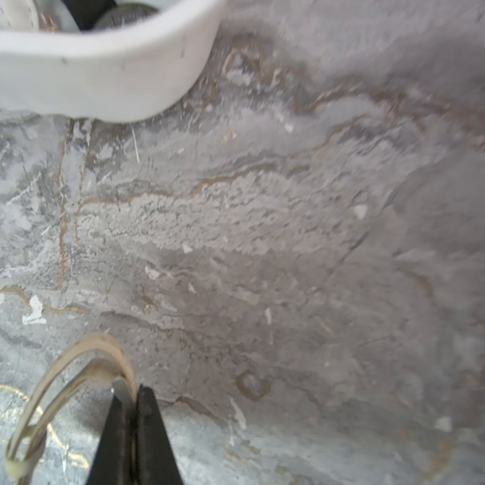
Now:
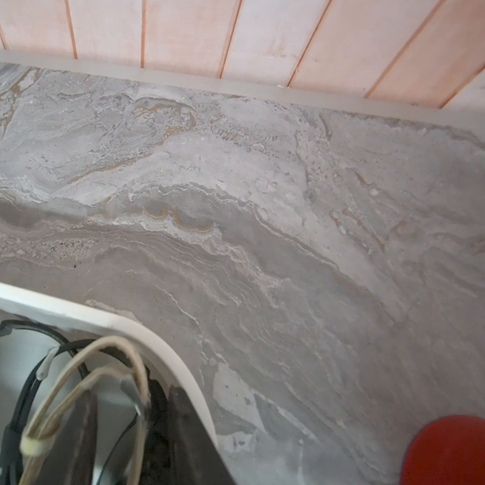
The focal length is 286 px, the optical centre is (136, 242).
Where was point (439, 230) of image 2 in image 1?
out of view
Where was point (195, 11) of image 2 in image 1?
out of view
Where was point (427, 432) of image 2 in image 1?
out of view
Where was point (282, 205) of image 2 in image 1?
out of view
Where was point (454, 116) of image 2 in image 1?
out of view
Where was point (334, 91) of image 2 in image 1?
out of view
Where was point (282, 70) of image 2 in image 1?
out of view
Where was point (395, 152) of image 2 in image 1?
out of view
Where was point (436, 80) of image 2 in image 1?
out of view
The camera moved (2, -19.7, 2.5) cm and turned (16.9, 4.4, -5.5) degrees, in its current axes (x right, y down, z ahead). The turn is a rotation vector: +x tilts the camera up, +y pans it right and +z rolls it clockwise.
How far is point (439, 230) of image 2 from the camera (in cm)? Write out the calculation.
In image 1: out of view, so can't triangulate
Depth ≈ 19.8 cm
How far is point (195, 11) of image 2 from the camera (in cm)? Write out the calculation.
In image 1: out of view, so can't triangulate
Depth ≈ 22.8 cm
